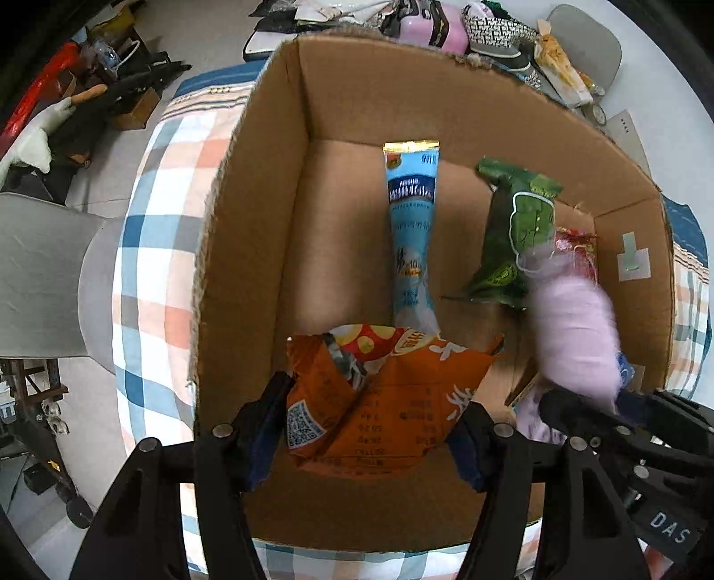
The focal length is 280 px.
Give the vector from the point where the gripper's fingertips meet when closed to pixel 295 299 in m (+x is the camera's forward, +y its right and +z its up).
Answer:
(0.056, -0.044, 0.037)

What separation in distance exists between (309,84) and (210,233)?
11.9 cm

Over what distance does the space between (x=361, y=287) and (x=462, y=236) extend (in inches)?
3.57

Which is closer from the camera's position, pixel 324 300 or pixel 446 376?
pixel 446 376

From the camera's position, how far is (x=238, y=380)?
0.12 meters

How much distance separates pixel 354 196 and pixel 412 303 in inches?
3.55

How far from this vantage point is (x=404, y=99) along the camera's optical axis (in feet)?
0.45

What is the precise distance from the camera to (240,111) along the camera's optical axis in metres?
0.18

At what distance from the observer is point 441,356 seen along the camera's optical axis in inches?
3.15

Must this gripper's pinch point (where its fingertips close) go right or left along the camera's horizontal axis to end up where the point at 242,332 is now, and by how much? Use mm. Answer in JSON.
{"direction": "left", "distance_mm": 57}

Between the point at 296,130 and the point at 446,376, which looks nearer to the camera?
the point at 446,376

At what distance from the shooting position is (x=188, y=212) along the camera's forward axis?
0.583ft

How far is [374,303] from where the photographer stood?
192mm

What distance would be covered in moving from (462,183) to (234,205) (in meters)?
0.18

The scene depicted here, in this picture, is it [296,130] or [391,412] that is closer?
[391,412]

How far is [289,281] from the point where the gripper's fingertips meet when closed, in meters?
0.09

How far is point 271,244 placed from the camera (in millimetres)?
153

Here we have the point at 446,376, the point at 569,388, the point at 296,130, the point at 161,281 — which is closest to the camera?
the point at 446,376

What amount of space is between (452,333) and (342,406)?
139mm

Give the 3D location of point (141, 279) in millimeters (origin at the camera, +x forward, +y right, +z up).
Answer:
(176, -184, 20)

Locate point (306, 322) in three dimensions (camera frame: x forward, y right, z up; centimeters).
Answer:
(18.7, -3.7, -1.3)

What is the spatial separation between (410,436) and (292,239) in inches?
6.01

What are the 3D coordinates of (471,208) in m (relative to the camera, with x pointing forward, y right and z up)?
(0.200, 0.091, 0.078)

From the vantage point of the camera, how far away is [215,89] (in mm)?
184

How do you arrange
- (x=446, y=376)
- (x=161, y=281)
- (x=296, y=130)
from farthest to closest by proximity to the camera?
(x=161, y=281)
(x=296, y=130)
(x=446, y=376)

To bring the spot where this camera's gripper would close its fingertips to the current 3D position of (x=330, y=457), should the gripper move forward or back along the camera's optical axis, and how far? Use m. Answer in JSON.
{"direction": "back", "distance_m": 0.048}

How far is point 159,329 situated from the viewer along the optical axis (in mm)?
177
